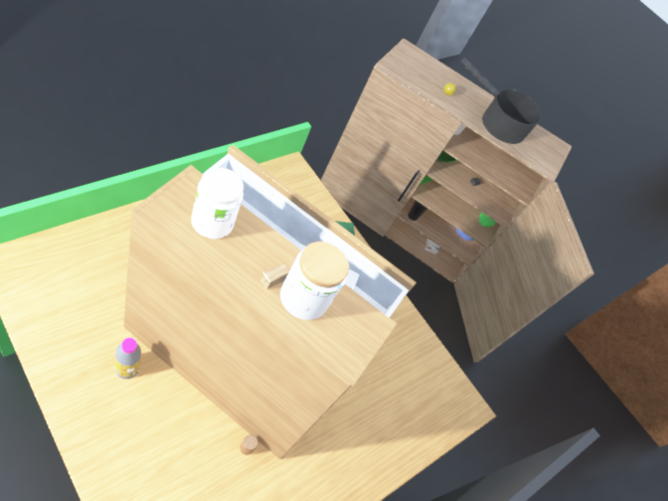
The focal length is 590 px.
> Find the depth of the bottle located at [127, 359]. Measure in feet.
3.9 feet
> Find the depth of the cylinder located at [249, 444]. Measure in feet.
4.1 feet
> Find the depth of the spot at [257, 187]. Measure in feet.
3.8 feet
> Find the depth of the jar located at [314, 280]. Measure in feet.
2.9 feet
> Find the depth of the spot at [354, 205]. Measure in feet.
8.4 feet
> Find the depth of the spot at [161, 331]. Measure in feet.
4.0 feet
